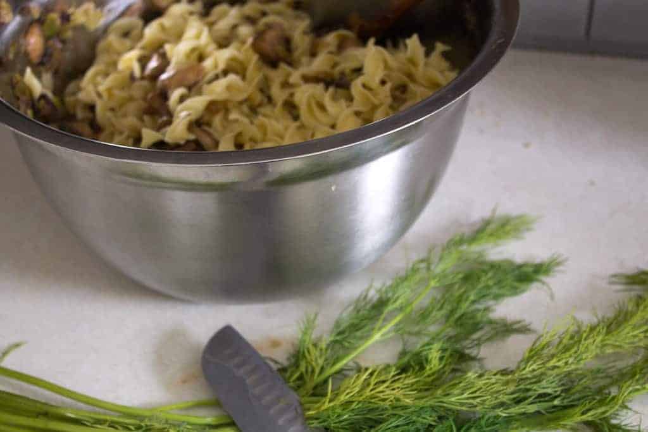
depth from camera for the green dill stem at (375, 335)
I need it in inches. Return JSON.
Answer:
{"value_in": 25}
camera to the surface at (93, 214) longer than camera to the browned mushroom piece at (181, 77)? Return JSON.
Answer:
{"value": false}
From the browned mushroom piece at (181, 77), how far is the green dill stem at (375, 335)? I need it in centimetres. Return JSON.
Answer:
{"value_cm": 21}
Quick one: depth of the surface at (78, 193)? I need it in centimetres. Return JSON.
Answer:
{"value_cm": 62}
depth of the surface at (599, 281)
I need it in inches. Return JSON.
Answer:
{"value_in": 27}
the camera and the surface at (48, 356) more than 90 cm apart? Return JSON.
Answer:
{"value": false}
